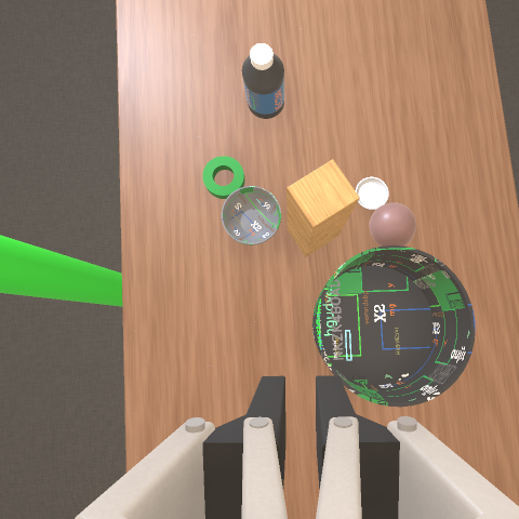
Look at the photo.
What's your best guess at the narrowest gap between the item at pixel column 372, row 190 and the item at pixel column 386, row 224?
10 mm
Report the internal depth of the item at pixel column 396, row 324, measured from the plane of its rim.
128 mm
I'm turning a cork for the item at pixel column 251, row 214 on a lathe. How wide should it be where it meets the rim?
81 mm
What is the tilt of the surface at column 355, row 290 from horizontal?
0°
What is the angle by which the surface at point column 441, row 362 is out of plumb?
1°
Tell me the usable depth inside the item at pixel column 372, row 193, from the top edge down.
7 mm
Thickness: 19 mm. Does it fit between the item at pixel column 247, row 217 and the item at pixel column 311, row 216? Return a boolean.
False
